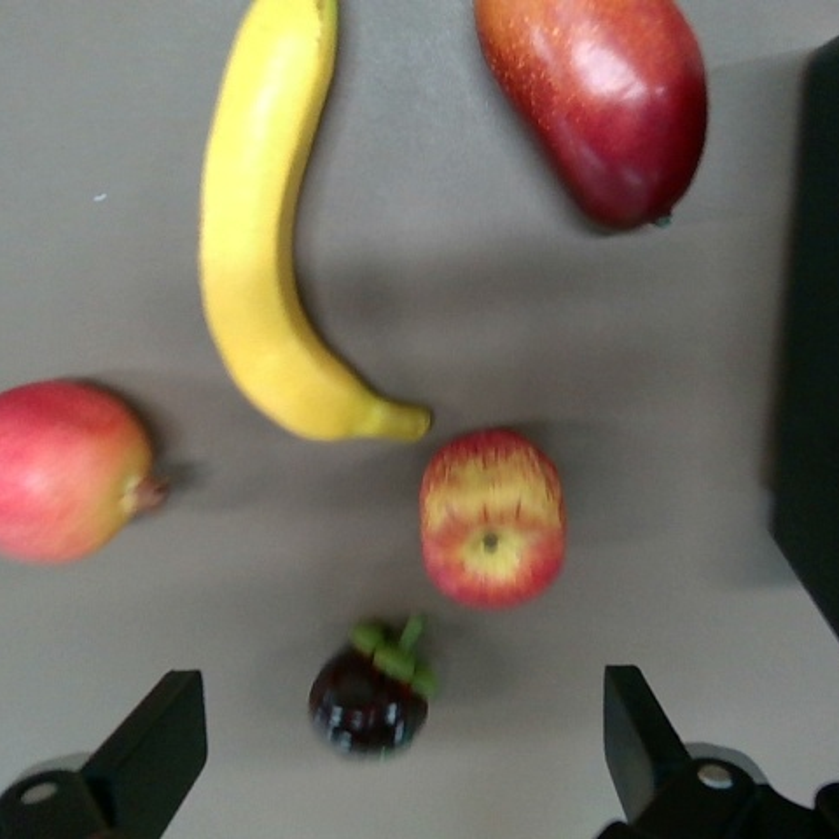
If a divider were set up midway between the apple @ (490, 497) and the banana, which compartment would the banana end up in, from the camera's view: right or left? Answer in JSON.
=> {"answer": "left"}
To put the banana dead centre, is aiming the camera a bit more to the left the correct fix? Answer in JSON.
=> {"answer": "yes"}
